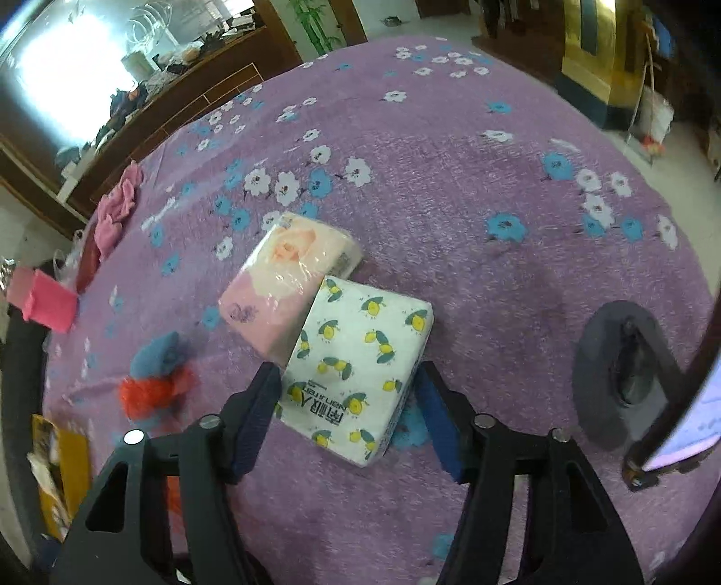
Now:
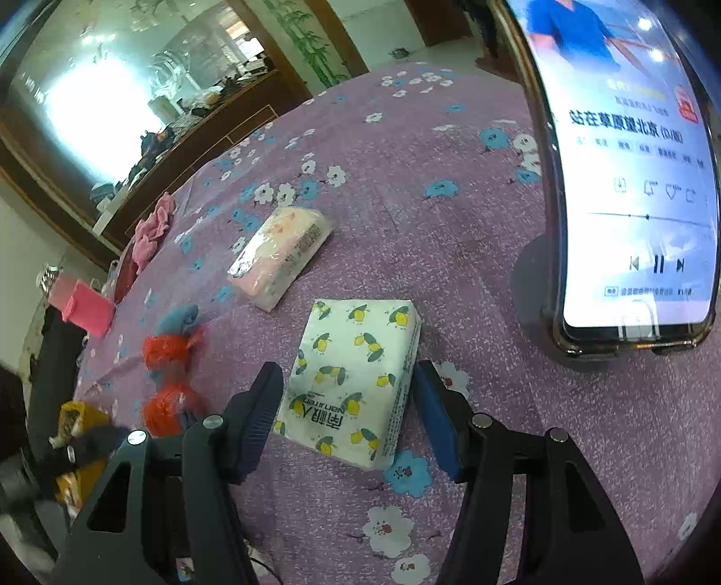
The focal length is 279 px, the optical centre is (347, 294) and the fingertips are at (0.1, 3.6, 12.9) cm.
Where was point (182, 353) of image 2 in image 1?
[168, 400]
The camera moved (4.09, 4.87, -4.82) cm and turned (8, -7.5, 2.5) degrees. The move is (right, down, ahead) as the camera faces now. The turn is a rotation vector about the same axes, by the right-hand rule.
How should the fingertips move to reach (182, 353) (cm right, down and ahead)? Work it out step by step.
In image 1: (168, 400)
Lens distortion: too large to triangulate
Depth by eye ≈ 20.2 cm
Right of the camera ≈ -13.9 cm
Down from the camera ≈ 4.9 cm
Offset = (right, down, depth) − fingertips = (-13.9, 4.9, 20.2) − (0.1, 3.6, 12.9) = (-14.0, 1.3, 7.3) cm
Between the fingers? no
